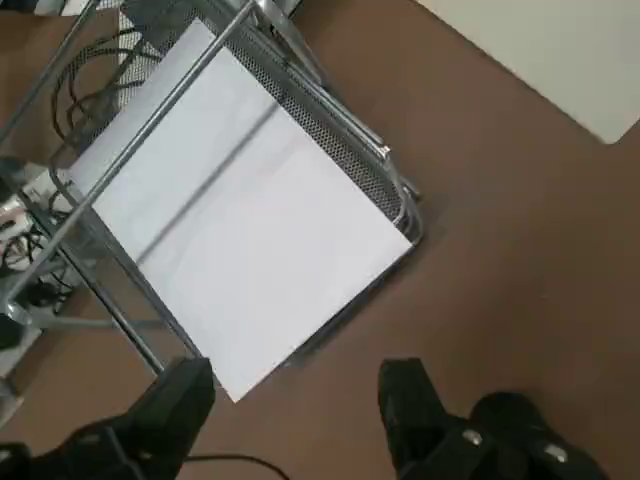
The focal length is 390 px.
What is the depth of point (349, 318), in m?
0.492
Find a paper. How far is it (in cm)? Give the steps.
Position in the image: (254, 260)
Edge pixels: (158, 293), (318, 147)
Apparent size = sqrt((318 - 158)^2 + (293 - 147)^2) = 217 px
True size ≈ 20.7 cm
Distance from the camera = focal length * true size / apparent size = 390 * 20.7 / 217 = 37.2 cm
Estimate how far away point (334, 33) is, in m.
0.499
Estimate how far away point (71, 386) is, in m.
0.598
